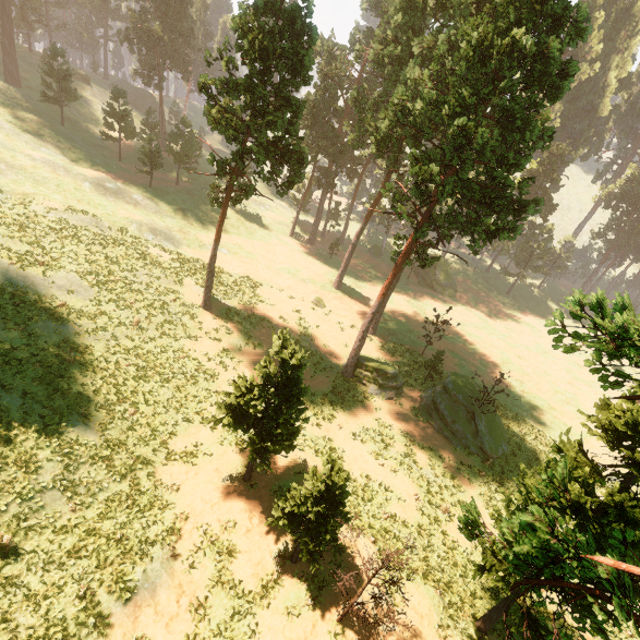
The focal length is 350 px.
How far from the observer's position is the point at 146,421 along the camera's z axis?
63.8ft

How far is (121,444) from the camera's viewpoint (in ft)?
57.6

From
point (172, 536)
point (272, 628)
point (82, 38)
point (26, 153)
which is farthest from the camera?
point (82, 38)

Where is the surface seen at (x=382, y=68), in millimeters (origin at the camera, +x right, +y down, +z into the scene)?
(5755, -23295, 33127)

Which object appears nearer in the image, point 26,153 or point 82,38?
point 26,153

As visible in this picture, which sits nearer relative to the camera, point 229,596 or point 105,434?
point 229,596

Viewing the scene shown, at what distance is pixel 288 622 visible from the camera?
12.9 meters

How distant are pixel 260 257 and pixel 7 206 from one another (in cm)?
2410

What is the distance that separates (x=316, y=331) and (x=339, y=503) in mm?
22548

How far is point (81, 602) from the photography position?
11375mm

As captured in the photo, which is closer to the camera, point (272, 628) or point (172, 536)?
point (272, 628)

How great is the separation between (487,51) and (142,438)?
28.5m

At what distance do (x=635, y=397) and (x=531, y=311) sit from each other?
70271 mm

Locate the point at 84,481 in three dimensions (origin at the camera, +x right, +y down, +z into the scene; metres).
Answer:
(-10.42, 7.15, 15.13)

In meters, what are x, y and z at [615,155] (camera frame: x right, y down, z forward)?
(61.60, -34.21, 74.33)

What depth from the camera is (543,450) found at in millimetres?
30190

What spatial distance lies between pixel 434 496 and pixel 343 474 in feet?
40.2

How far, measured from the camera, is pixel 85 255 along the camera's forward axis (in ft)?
90.9

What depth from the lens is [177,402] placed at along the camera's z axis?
21360 mm

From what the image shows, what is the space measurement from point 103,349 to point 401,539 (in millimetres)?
20732

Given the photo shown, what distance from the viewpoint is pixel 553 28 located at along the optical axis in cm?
1849

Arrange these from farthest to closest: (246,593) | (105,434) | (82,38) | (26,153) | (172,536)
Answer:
(82,38), (26,153), (105,434), (172,536), (246,593)

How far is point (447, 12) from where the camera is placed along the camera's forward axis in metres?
26.9
